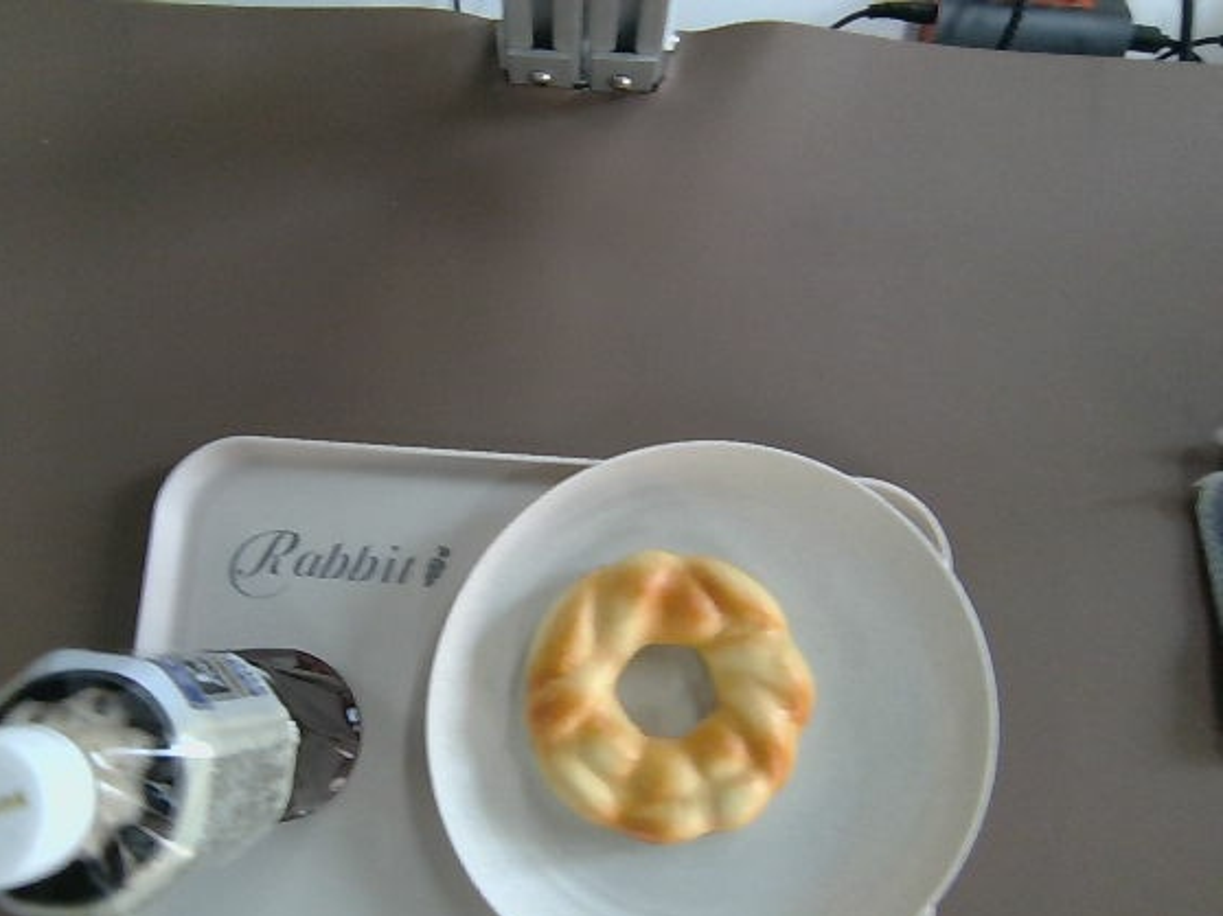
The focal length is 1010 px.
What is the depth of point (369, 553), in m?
0.400
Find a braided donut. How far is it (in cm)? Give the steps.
Position in the image: (665, 789)
Edges: (622, 831), (709, 560)
Apparent size = √((709 − 622)² + (831 − 560)²) = 285 px
True size ≈ 10.1 cm
Distance from the camera = focal length × true size ÷ apparent size = 1010 × 10.1 ÷ 285 = 35.8 cm
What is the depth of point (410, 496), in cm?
40.2
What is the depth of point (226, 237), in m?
0.423
